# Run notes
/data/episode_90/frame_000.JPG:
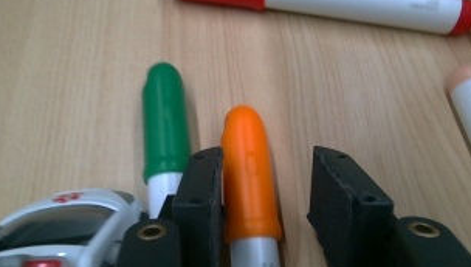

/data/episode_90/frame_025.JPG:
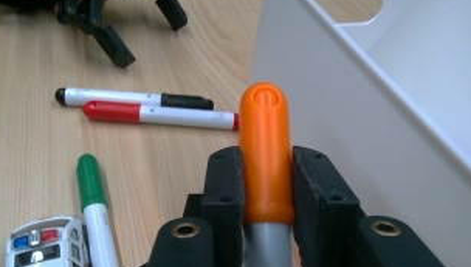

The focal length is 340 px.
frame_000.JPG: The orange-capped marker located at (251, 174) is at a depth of 9.1 centimeters.
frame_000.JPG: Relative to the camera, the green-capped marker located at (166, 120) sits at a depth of 11.3 centimeters.
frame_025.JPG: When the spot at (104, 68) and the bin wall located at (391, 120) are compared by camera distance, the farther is the spot at (104, 68).
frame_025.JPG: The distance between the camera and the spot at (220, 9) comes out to 46.1 centimeters.
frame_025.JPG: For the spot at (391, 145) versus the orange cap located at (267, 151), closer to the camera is the orange cap located at (267, 151).
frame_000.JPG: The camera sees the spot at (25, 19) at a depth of 15.9 centimeters.
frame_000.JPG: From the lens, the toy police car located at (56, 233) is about 8.0 centimeters away.
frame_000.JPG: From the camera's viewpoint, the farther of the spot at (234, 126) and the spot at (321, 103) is the spot at (321, 103).
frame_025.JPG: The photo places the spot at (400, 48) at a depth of 31.3 centimeters.
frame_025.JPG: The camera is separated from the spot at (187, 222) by 7.0 centimeters.
